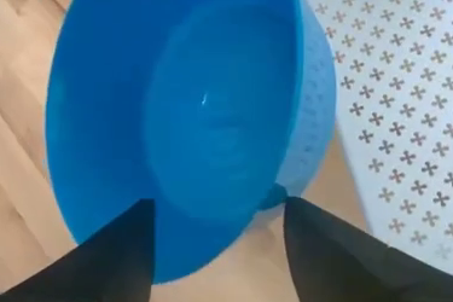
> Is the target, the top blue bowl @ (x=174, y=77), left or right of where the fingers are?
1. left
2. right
1. left
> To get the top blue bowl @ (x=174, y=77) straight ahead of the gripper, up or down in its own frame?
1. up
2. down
1. up
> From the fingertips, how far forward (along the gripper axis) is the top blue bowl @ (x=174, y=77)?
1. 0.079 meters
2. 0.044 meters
1. 0.079 meters
